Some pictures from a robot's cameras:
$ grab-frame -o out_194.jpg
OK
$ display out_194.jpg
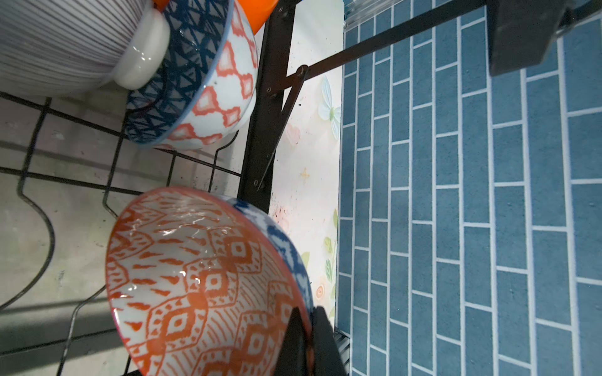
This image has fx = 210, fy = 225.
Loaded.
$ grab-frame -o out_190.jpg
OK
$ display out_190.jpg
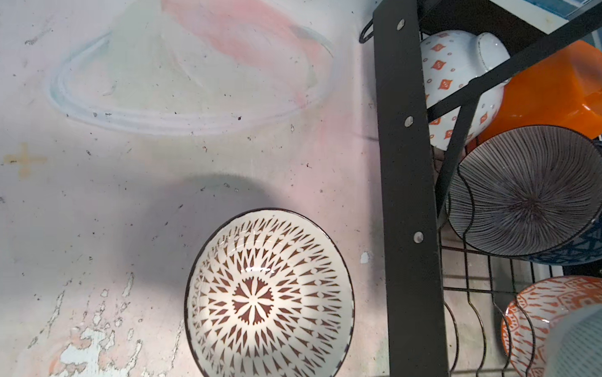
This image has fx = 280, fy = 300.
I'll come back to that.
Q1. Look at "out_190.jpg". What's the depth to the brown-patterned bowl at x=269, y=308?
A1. Approx. 21.1 cm

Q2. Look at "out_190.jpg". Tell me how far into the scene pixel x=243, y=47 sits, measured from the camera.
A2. Approx. 29.1 cm

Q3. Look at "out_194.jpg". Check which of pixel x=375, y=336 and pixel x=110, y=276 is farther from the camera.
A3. Pixel x=375, y=336

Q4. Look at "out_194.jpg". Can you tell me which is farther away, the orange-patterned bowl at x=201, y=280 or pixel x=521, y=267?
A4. Pixel x=521, y=267

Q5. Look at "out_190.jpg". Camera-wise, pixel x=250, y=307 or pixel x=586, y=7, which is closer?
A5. Pixel x=250, y=307

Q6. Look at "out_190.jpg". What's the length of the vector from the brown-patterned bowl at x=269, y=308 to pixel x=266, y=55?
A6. Approx. 22.7 cm

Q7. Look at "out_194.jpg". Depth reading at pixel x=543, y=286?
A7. Approx. 30.2 cm

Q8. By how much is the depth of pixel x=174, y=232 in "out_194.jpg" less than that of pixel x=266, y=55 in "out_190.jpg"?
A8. 17.7 cm

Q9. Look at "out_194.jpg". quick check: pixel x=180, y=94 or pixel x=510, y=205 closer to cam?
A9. Pixel x=180, y=94

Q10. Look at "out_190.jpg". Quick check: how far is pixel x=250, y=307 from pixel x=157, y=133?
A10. Approx. 15.0 cm

